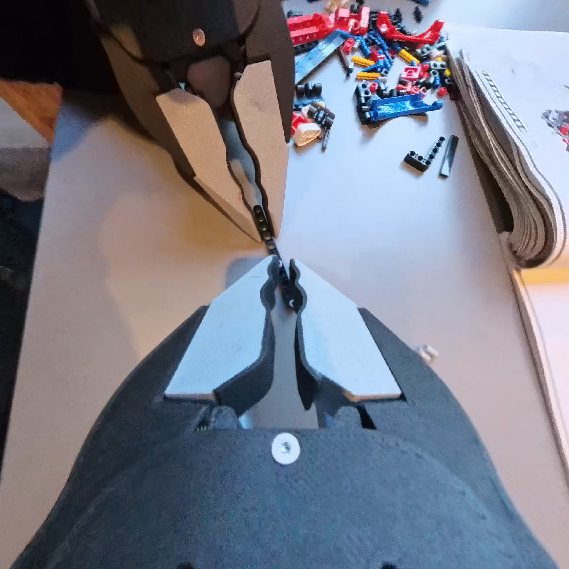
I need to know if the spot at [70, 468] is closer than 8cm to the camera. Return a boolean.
false

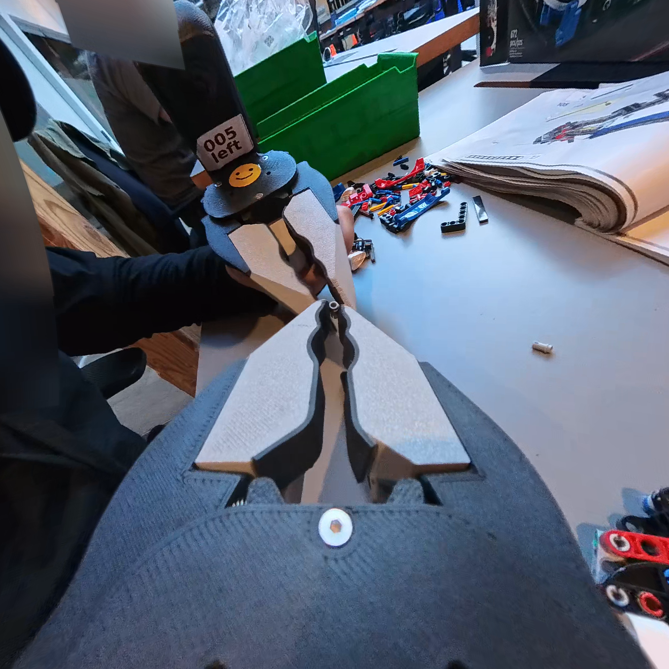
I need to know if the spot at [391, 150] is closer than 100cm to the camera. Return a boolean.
true

